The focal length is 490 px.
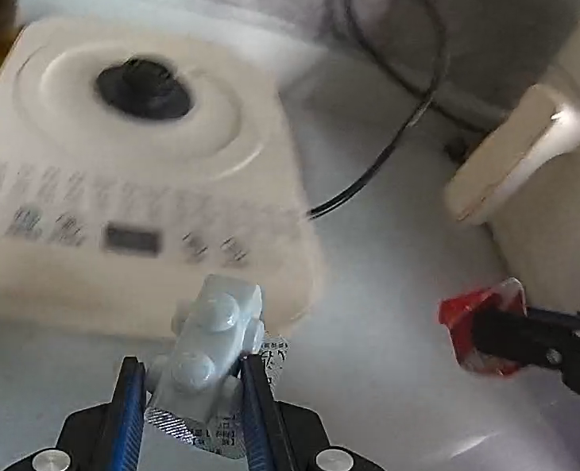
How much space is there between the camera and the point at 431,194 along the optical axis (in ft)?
1.222

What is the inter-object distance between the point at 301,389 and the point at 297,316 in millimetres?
37

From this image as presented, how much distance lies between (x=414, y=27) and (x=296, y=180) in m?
0.197

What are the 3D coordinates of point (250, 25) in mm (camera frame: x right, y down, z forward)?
(-23, -152, 333)

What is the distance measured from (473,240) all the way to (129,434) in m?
0.326

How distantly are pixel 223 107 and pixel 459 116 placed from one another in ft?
0.792

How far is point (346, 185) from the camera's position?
33.0 centimetres

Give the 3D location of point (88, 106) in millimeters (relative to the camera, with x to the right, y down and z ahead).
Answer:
(-103, -69, 233)

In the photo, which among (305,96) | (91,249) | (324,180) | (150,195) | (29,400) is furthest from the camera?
(305,96)

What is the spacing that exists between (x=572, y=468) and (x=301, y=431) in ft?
0.891

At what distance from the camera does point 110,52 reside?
0.273 m

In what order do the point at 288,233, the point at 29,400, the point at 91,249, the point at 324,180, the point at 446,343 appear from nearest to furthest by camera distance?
the point at 29,400
the point at 91,249
the point at 288,233
the point at 446,343
the point at 324,180

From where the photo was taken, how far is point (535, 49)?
389 mm

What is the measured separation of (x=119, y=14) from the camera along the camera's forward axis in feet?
0.985

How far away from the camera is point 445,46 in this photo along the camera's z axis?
376 millimetres

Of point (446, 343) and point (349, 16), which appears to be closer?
point (446, 343)

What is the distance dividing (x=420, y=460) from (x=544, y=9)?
373 millimetres

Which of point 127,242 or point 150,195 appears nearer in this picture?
point 127,242

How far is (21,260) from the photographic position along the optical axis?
0.532ft

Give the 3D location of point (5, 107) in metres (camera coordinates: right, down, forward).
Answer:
(-0.139, -0.066, 0.208)

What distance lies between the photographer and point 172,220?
208 millimetres

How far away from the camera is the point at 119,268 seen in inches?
7.11

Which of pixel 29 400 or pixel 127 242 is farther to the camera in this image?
pixel 127 242
